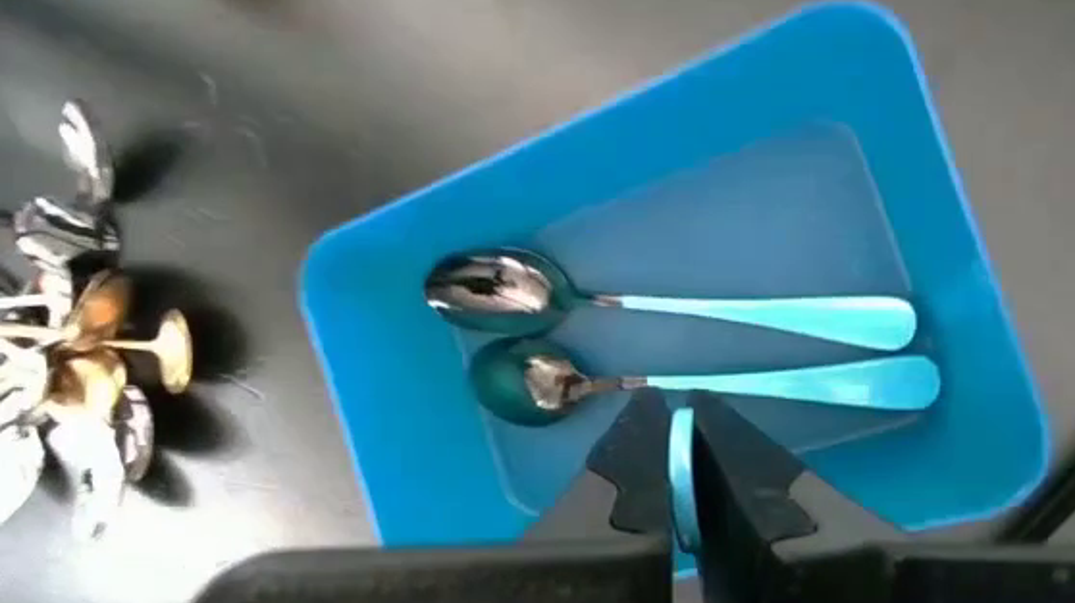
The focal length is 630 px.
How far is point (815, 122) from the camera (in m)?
0.217
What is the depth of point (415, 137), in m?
0.267
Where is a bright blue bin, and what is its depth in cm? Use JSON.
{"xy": [756, 182], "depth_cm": 22.5}
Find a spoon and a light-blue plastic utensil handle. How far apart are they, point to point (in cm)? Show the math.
Spoon: at (498, 289), depth ≈ 22.6 cm
Light-blue plastic utensil handle: at (883, 384), depth ≈ 21.1 cm
Offset in the image plane ≈ 13.7 cm
Depth offset = 22.6 - 21.1 = 1.5 cm
Distance = sqrt(offset in the image plane^2 + depth offset^2) = sqrt(13.7^2 + 1.5^2) = 13.8 cm
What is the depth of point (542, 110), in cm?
24.9
